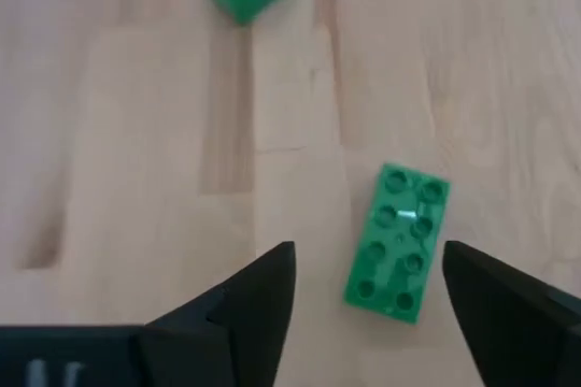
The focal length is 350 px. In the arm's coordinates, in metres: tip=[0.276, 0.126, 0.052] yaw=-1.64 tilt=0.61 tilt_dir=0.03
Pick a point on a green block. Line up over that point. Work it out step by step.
Green block: at (398, 258)
Where the gripper would land: (367, 262)
Error right in the image ≈ 0.013 m
Error up in the image ≈ 0.002 m
Image right, in the arm's axes = (cos(yaw), sin(yaw)) = (cos(-1.64), sin(-1.64)) = (-0.069, -0.998)
Image up, in the arm's axes = (-sin(yaw), cos(yaw)) = (0.998, -0.069)
Move = error right * image right + error up * image up = 0.013 * (-0.069, -0.998) + 0.002 * (0.998, -0.069) = (0.001, -0.013) m
Goal = tip + move = (0.276, 0.126) + (0.001, -0.013) = (0.277, 0.113) m
Length of the move = sqrt(0.001^2 + (-0.013)^2) = 0.013 m
Lined up before moving (within 0.02 m)? 0.013 < 0.02, so yes
